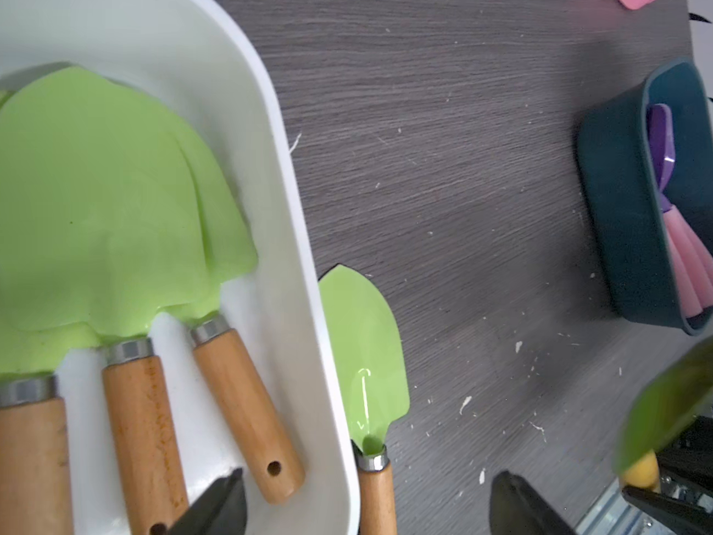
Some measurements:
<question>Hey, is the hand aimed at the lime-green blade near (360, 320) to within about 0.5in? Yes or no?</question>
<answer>No</answer>
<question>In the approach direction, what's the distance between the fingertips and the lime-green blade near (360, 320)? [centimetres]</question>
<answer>About 13.1cm.</answer>
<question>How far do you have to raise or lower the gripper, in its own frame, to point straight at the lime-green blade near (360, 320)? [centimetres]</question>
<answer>Down: 2.8cm.</answer>
